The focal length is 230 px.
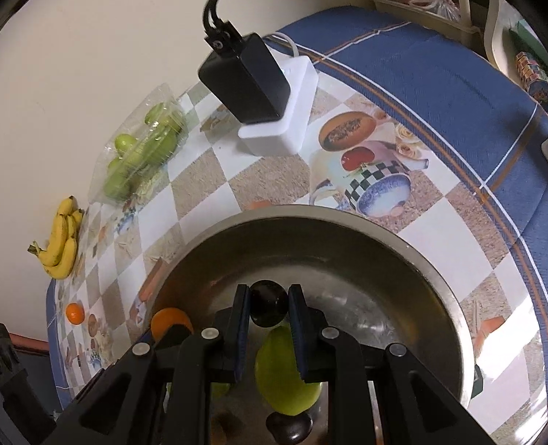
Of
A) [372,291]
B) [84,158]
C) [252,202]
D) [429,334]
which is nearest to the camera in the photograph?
[429,334]

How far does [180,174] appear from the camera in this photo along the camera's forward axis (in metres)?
0.243

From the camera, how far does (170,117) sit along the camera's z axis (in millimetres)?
229

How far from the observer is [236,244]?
0.496ft

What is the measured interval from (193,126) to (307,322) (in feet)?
0.915

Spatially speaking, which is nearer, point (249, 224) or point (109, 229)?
point (249, 224)

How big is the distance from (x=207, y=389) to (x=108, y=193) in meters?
0.302

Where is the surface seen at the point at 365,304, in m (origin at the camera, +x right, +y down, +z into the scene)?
(0.056, 0.049, 0.121)

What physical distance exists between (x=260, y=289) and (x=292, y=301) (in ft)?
0.084

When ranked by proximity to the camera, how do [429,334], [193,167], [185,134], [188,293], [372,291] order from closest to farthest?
[429,334]
[372,291]
[188,293]
[193,167]
[185,134]

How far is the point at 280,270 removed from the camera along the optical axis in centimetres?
15.0

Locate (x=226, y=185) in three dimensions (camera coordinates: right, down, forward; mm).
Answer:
(-44, -35, 205)

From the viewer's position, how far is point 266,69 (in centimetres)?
13.3

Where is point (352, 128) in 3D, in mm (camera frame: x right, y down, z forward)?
(66, -79, 169)

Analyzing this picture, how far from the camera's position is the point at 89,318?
25.8cm

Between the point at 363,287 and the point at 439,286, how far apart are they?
49 mm

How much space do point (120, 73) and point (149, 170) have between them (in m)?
0.208

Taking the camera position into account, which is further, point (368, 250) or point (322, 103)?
point (322, 103)

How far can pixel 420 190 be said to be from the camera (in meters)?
0.130

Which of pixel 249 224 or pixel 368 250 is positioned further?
pixel 249 224

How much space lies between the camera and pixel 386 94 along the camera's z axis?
0.540 feet

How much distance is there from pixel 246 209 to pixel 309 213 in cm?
7.4

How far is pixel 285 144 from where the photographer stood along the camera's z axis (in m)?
0.173
